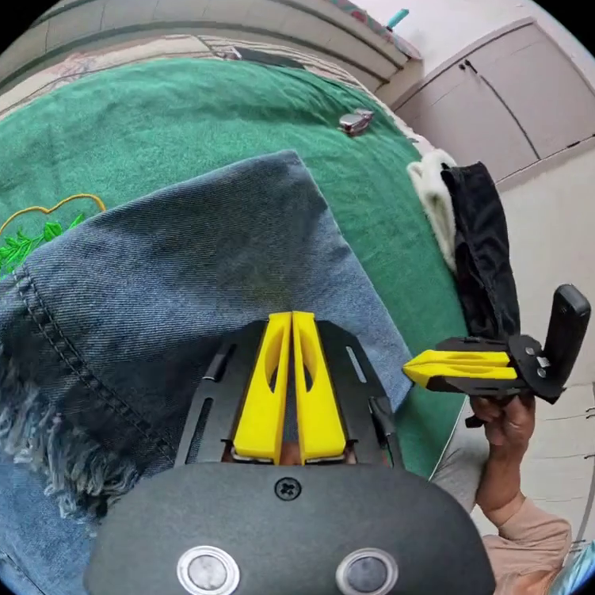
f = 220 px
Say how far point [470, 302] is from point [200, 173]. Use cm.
52.2 centimetres
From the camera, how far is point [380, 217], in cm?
31.0 centimetres
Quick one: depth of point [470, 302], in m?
0.396 metres
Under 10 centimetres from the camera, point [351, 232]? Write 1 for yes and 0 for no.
0
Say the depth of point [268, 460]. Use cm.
5.6 centimetres
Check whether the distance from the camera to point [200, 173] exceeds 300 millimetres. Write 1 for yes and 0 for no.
0
